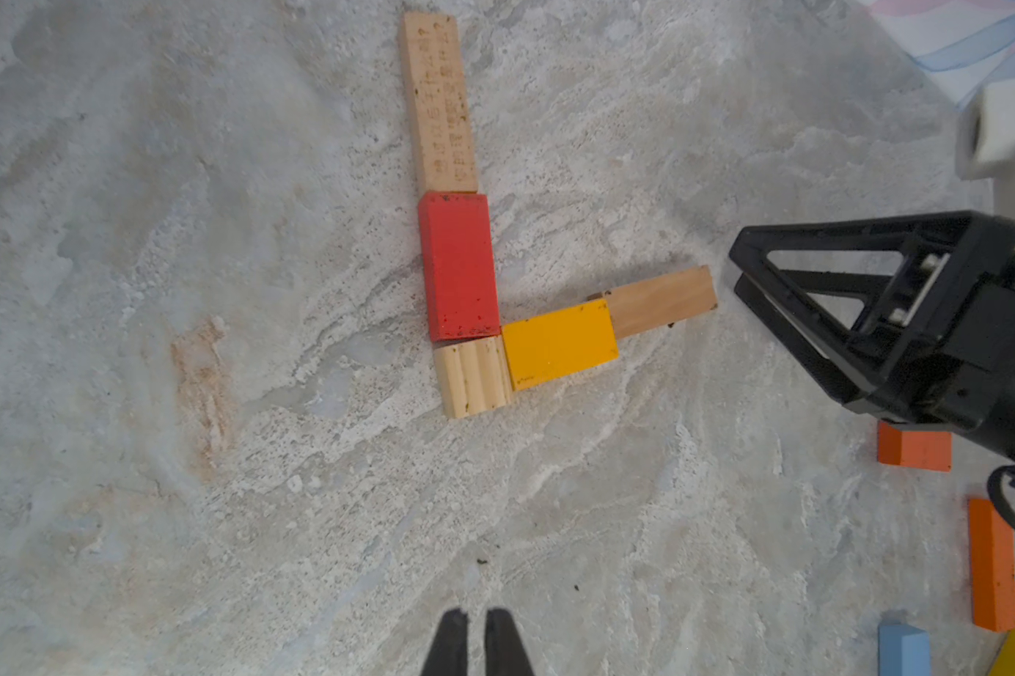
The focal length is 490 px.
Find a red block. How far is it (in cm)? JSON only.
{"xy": [458, 266], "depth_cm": 21.5}
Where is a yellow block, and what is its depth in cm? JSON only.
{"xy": [559, 347], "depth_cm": 23.2}
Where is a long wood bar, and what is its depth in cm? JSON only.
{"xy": [438, 103], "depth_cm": 21.6}
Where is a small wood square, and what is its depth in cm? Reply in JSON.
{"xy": [473, 376], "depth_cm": 21.5}
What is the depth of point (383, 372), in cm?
21.4
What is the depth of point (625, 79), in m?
0.279
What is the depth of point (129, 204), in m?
0.182
